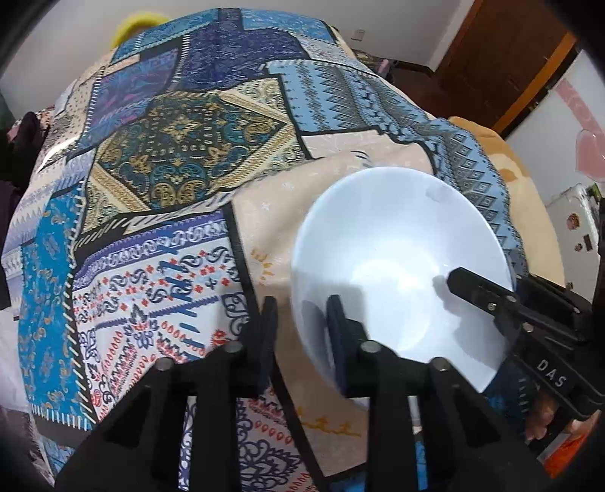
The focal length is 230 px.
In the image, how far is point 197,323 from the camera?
123 millimetres

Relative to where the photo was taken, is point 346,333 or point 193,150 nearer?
point 346,333

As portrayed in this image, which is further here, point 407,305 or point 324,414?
point 407,305

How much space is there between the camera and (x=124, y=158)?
16.3 cm

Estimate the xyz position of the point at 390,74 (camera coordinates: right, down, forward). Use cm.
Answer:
(50.0, -97.0, 99.6)

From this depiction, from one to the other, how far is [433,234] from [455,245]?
19mm

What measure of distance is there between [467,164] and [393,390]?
0.719 feet

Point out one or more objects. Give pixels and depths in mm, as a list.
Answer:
- patchwork cloth (163, 212): 156 mm
- white bowl (397, 265): 151 mm

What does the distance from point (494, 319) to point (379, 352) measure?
0.089 m

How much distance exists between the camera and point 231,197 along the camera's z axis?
0.142 metres

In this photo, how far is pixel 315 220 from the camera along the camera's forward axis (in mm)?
112

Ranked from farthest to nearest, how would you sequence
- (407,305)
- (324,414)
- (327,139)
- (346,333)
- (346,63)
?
(346,63) > (327,139) > (407,305) > (324,414) > (346,333)

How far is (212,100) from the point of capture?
0.698ft

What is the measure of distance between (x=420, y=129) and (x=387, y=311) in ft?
0.665

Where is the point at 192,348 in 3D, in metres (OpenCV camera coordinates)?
(-0.066, 0.062, 0.118)

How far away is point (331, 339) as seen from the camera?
0.294 ft

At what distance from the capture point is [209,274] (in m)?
0.130

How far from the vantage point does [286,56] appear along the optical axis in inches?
9.82
